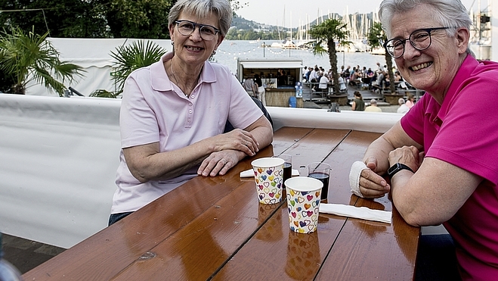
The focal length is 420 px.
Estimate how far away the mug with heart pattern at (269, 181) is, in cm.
132.7
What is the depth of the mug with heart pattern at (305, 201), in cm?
110.4
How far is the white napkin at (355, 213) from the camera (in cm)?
125.6
